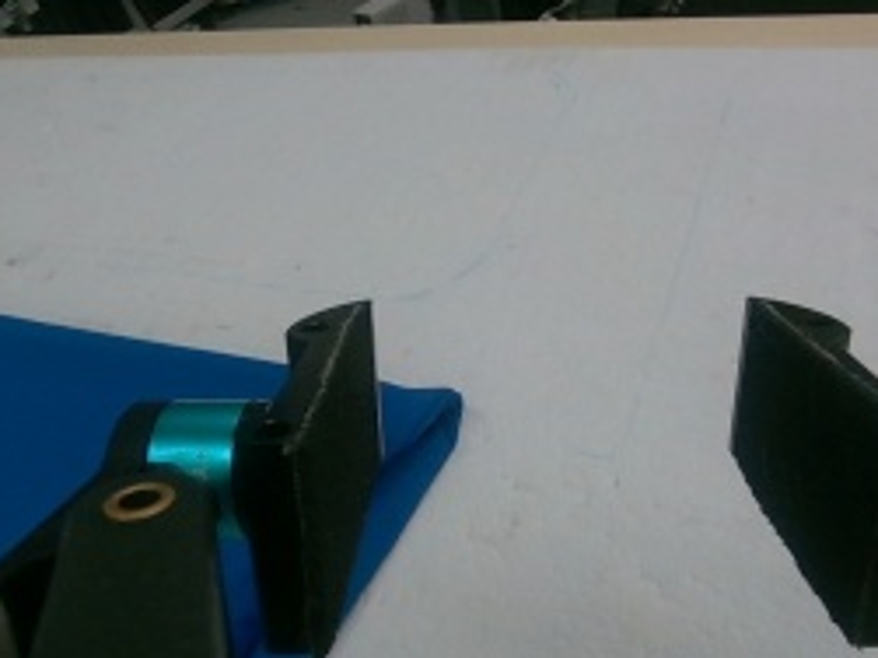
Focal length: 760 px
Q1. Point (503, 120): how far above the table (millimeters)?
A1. 0 mm

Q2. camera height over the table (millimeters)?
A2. 174 mm

